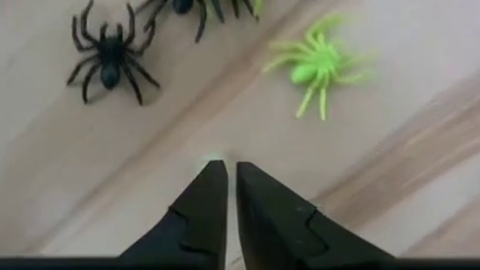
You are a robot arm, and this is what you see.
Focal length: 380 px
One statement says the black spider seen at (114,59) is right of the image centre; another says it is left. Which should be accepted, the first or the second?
the second
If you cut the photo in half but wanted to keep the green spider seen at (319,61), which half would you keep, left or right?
right
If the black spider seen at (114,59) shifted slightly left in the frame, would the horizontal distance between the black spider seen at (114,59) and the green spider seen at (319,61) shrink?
no
